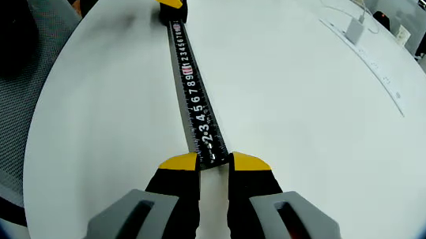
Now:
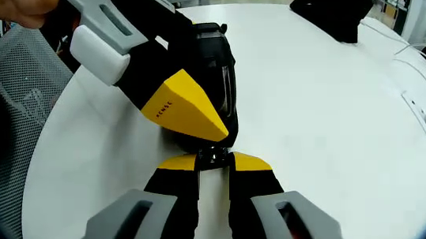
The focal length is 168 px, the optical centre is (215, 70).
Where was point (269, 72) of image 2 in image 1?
[212, 2]
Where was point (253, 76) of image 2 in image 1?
[202, 4]
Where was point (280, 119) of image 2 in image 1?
[214, 18]
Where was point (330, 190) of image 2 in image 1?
[243, 44]
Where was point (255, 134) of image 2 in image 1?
[199, 22]
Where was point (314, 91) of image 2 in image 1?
[240, 10]
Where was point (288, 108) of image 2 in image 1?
[220, 14]
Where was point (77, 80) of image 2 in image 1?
[87, 20]
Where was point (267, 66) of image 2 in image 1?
[212, 0]
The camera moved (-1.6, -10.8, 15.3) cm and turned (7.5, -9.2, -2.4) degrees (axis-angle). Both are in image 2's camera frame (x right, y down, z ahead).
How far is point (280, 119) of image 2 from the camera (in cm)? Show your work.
Match in image 1: (214, 18)
Lens distortion: too large to triangulate
Depth by eye: about 16.0 cm
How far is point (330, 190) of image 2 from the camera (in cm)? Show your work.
Match in image 1: (243, 44)
Lens distortion: too large to triangulate
Depth by eye: about 9.0 cm
